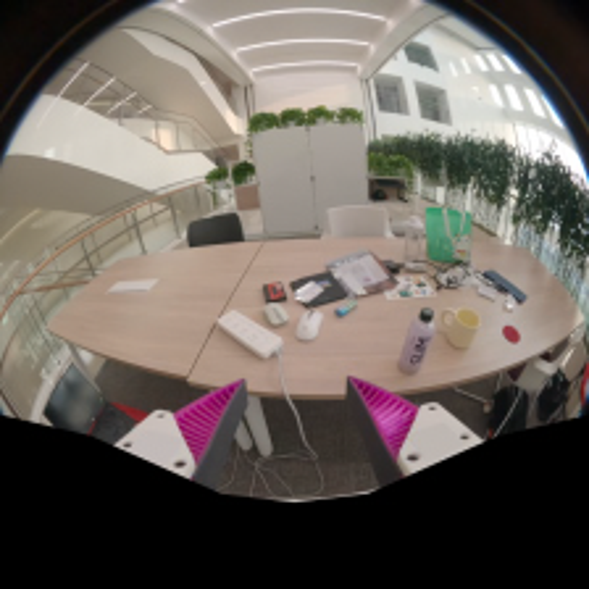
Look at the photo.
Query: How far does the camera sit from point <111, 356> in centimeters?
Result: Around 60.6 cm
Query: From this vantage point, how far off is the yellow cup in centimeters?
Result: Around 49.4 cm
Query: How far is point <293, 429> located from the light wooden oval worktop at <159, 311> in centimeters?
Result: Around 115.1 cm
